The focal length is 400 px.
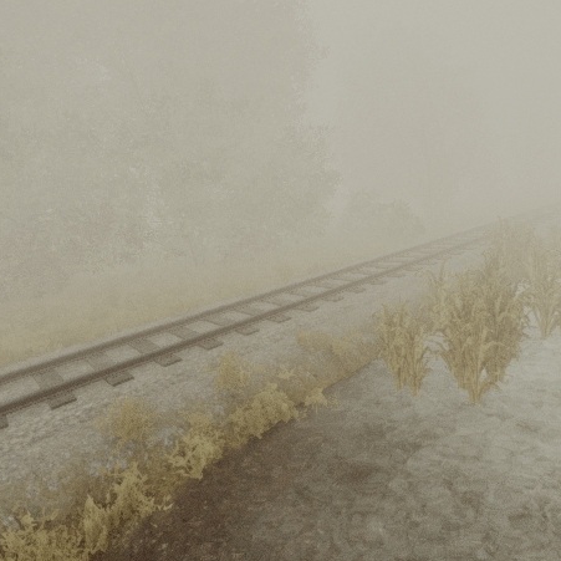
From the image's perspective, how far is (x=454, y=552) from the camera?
13.8ft

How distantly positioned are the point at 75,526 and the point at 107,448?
103cm

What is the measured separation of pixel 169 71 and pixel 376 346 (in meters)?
15.9

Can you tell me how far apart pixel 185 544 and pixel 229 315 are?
655 centimetres

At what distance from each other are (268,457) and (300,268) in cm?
1218

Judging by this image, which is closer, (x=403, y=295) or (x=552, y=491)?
(x=552, y=491)

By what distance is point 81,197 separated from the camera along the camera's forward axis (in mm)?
21034

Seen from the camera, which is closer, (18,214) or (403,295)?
(403,295)

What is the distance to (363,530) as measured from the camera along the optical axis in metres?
4.59

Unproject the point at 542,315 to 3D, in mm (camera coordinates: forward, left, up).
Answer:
(8843, -5859, -775)

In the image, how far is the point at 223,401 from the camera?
22.7 ft

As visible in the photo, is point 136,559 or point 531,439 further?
point 531,439

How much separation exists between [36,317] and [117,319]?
359 centimetres

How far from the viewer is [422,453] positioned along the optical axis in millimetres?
5739

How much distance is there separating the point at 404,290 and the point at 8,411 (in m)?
9.86

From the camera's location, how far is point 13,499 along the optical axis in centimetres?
507

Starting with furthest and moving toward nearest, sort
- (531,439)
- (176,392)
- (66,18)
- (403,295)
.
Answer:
(66,18)
(403,295)
(176,392)
(531,439)

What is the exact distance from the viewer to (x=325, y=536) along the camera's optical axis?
4551 mm

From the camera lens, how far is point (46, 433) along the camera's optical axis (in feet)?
20.4

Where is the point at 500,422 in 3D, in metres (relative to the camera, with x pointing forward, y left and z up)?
(6.26, -3.47, -2.23)

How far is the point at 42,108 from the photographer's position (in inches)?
750

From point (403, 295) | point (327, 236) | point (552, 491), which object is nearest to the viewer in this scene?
point (552, 491)

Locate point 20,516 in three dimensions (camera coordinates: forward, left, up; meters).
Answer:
(4.97, 3.21, -2.92)
